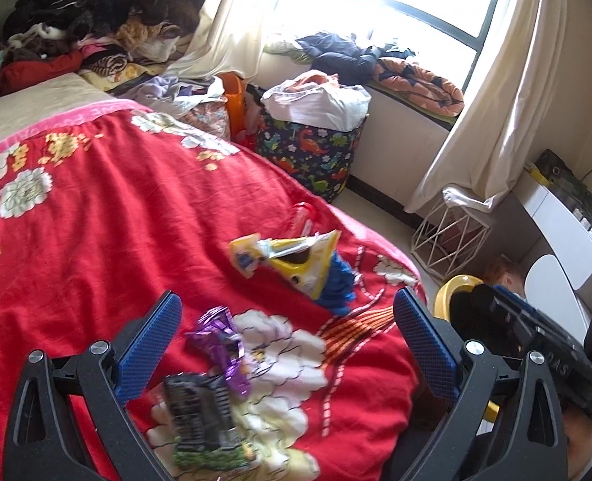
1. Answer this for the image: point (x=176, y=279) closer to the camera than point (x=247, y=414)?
No.
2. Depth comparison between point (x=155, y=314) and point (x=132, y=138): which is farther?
point (x=132, y=138)
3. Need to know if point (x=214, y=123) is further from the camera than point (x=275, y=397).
Yes.
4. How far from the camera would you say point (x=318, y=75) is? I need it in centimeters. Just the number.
103.9
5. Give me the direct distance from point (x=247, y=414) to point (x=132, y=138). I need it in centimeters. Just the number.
46.3
